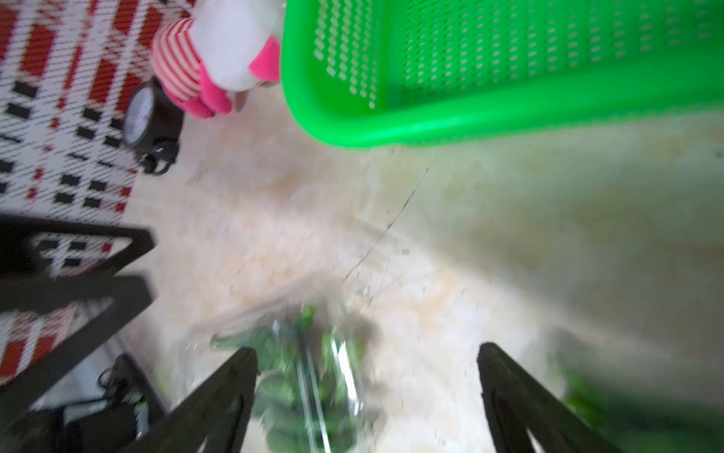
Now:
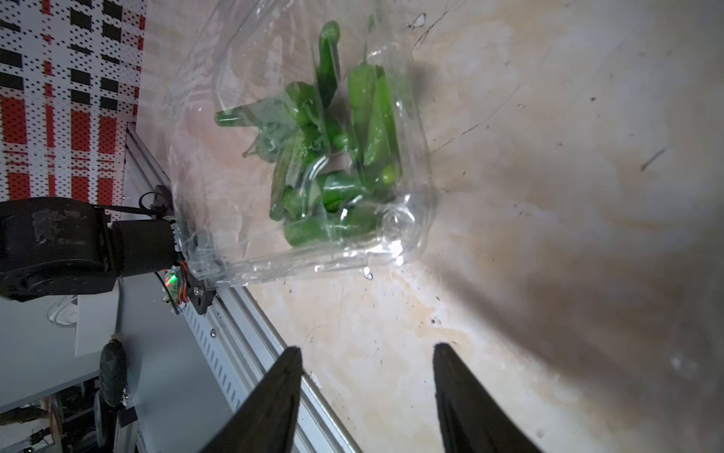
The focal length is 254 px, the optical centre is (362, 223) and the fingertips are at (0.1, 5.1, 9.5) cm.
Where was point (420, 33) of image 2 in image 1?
[366, 299]
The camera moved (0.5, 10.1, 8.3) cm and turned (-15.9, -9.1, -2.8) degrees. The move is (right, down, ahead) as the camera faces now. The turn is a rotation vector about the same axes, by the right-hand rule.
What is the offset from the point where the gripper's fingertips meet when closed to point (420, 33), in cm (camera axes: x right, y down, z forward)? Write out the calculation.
Match in image 1: (366, 299)
Lens distortion: small, but non-square pixels can throw off triangulation
Depth: about 14.4 cm
Right of the camera: about 3.3 cm
Down from the camera: about -10.1 cm
From the fingertips = (right, down, depth) - fingertips = (3.3, -10.1, 14.4) - (0.1, 5.1, 9.5) = (3.2, -15.2, 4.9) cm
Would closing now pinch that exact spot? no
